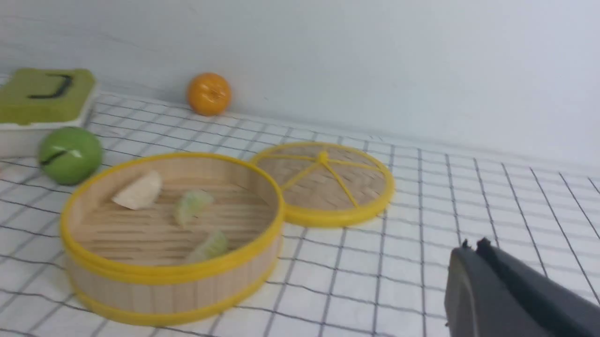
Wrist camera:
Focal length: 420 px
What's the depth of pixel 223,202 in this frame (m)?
About 0.52 m.
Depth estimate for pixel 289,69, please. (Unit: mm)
About 762 mm.
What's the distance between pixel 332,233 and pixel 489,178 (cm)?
About 31 cm.
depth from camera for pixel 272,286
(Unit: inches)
About 17 in.
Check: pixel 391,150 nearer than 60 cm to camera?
No.
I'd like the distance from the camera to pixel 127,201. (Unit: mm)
About 485 mm.
